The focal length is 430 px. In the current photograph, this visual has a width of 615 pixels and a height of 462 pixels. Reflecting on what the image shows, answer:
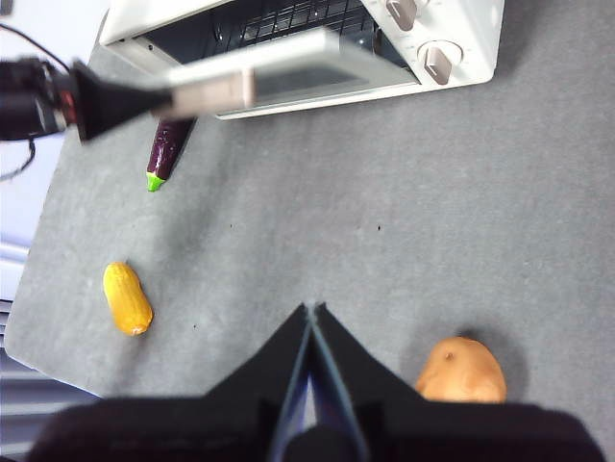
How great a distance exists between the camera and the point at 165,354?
0.58 metres

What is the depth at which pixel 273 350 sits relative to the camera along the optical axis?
3.83 inches

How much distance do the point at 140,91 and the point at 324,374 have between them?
1.327 ft

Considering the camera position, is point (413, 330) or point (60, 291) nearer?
point (413, 330)

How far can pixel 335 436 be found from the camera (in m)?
0.08

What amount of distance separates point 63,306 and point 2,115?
47.5cm

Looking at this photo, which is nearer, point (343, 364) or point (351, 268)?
point (343, 364)

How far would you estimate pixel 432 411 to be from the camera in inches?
2.23

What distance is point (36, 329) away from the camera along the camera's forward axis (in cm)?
78.8

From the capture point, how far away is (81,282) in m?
0.74

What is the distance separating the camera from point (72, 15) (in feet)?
3.35

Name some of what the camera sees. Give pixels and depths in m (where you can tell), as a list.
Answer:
- yellow lumpy vegetable (127, 298): 0.603 m
- wire rack (288, 17)

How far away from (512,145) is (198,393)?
1.443 feet

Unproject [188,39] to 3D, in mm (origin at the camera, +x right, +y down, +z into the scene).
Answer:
(-152, -229, 524)

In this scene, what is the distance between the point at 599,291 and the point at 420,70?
232mm

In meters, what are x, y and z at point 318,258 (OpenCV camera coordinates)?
(0.004, 0.032, 0.483)

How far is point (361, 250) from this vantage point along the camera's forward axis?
45.4 cm

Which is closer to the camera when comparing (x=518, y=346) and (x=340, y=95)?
(x=518, y=346)
